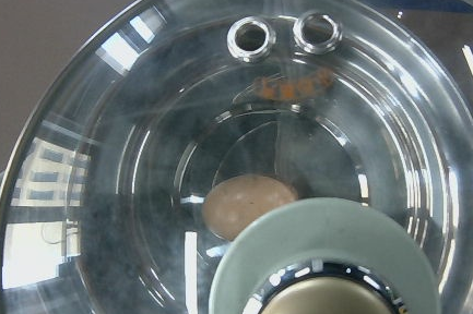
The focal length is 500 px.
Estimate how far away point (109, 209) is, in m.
0.215
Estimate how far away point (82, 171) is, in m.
0.203
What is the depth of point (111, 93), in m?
0.197
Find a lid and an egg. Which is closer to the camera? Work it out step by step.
Lid: at (272, 44), depth ≈ 21.7 cm
Egg: at (240, 198), depth ≈ 27.9 cm
Depths: 21.7 < 27.9
Answer: lid
